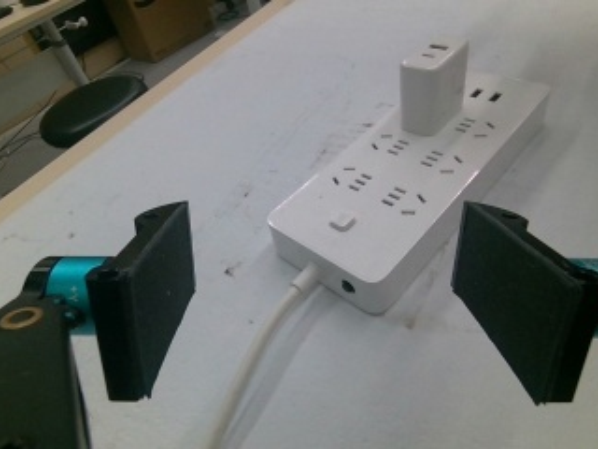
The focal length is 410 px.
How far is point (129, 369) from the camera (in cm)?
7.7
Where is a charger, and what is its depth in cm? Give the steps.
Pixel: (434, 83)
Edges: (434, 42), (434, 133)
Size in the image = 133 - 42 = 91 px
Actual size ≈ 5.9 cm
Distance = focal length × actual size / size in the image = 410 × 5.9 / 91 = 26.6 cm
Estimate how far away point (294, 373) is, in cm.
21.1
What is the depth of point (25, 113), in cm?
163.4
